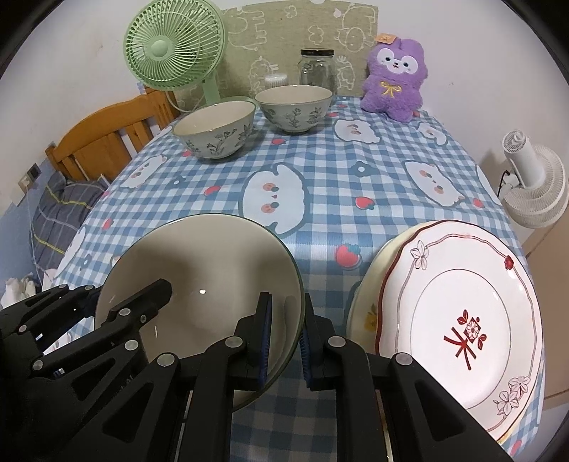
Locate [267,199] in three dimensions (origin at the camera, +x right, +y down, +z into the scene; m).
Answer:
(-0.017, -0.051, 0.245)

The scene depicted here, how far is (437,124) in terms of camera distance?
36.4 cm

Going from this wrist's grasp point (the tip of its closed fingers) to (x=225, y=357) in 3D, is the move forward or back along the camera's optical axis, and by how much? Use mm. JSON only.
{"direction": "back", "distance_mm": 62}

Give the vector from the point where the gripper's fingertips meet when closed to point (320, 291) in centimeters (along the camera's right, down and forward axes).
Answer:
(3.0, 0.2, 4.7)

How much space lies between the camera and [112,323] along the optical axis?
8.1 cm

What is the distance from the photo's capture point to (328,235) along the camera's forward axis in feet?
0.68

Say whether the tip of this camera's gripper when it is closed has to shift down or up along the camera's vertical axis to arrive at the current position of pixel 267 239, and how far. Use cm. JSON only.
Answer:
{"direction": "up", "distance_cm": 3.9}

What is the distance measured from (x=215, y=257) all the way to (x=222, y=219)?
1.13 inches

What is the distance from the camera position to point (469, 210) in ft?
0.69

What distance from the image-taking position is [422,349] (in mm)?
113

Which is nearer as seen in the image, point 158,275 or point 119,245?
point 158,275

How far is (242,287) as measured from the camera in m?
0.15

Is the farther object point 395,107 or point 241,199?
point 395,107

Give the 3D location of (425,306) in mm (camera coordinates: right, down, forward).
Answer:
(102, 44, 128)

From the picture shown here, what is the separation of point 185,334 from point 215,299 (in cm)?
3.6

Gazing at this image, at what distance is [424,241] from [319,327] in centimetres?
10.2

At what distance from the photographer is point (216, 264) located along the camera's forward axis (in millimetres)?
153

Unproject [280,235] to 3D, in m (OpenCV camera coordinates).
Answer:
(-0.002, -0.009, 0.213)

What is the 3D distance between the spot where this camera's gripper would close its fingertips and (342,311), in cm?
6.1

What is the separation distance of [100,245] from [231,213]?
207 mm

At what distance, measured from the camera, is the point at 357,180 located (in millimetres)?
254

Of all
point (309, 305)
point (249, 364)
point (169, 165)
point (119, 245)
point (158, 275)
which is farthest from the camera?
point (169, 165)

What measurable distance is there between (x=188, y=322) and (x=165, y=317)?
1.9cm

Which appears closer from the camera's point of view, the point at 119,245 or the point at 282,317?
the point at 282,317

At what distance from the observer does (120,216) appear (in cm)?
26.3

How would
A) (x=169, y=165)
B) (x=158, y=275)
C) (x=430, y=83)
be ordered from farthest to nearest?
(x=430, y=83)
(x=169, y=165)
(x=158, y=275)

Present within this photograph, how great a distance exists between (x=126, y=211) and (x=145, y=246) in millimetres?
200
